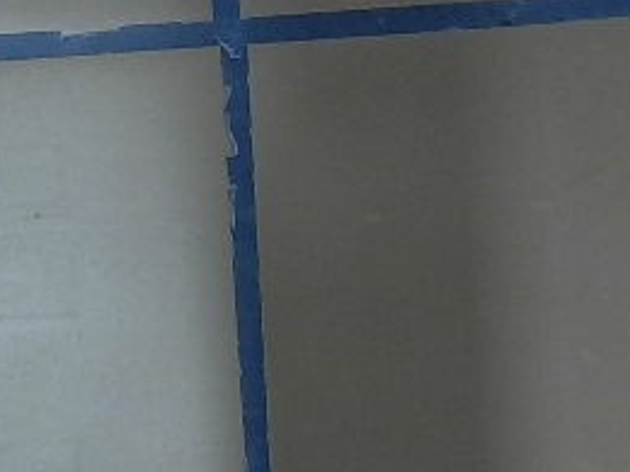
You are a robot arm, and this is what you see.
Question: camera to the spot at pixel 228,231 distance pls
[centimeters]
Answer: 43.0 centimeters

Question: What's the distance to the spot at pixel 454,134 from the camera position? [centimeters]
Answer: 43.0 centimeters

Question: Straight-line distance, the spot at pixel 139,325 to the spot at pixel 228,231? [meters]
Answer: 0.051 meters

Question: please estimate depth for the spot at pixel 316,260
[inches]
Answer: 17.1 inches

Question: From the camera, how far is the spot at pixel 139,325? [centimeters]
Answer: 43.5 centimeters

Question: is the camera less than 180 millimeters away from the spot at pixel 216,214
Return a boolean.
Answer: False

